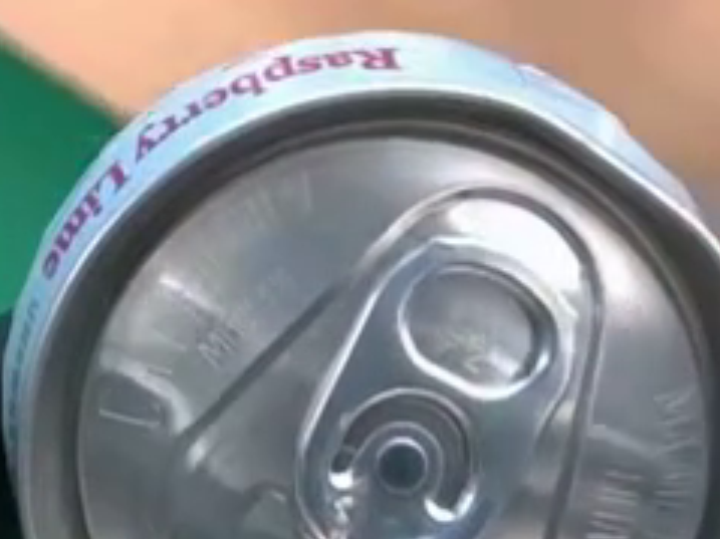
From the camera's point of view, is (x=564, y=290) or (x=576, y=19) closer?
(x=564, y=290)

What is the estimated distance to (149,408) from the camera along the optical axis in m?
0.077

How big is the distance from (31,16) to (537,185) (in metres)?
0.213

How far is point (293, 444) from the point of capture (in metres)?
0.077

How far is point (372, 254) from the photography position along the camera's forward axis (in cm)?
7.5

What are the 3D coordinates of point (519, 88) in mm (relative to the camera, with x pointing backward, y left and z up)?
(-77, -12, 14)

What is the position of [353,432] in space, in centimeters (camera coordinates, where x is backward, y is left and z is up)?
(-7.7, 0.1, -1.2)

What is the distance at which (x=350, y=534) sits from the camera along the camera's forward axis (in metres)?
0.078

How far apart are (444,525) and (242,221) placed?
0.028m

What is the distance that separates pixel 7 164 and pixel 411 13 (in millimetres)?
134

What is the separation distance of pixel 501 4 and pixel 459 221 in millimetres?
190

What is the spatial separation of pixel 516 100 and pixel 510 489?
30 millimetres

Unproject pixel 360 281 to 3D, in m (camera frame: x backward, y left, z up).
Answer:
(-0.075, 0.000, -0.001)

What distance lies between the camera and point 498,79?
0.254ft

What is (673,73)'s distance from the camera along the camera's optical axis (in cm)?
25.3

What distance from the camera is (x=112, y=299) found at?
0.249 ft

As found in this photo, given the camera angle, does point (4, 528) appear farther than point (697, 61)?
No

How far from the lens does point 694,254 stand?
0.254 ft

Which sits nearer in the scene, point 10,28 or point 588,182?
point 588,182

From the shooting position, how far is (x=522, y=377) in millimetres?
77

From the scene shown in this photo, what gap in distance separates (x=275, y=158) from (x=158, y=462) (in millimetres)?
25
